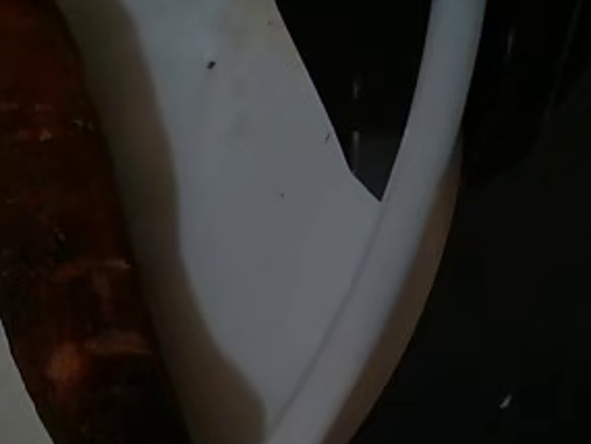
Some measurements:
Prompt: Which of these is closer to the viewer: the point at column 63, row 59 or the brown sausage at column 61, row 266?
Response: the brown sausage at column 61, row 266

Prompt: Estimate the camera's range to the point at column 19, row 270. [m]
Response: 0.131 metres

Prompt: The point at column 280, row 314 closer than 0.28 metres to the lens? Yes or no?
Response: yes

Prompt: Please report the distance between the lens and the point at column 434, row 123. [m]
Response: 0.067 metres

Prompt: Please give distance of the point at column 98, row 301 from the point at column 280, row 314. [m]
Response: 0.028 metres

Prompt: Looking at this photo, what's the depth of the point at column 162, row 243? [m]
Response: 0.143 metres

